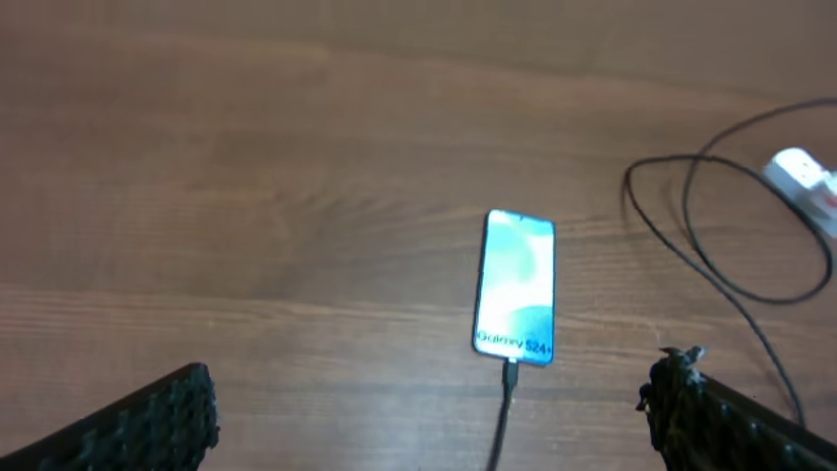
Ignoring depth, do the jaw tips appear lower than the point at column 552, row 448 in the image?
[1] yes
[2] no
2
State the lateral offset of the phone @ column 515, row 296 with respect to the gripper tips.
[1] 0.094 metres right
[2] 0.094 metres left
1
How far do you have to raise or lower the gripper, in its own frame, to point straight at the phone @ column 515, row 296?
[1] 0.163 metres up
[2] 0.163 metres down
2
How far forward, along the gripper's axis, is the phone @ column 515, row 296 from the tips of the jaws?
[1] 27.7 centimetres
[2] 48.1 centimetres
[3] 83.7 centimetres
1
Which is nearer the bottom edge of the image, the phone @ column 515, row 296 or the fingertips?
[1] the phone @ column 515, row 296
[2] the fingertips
2
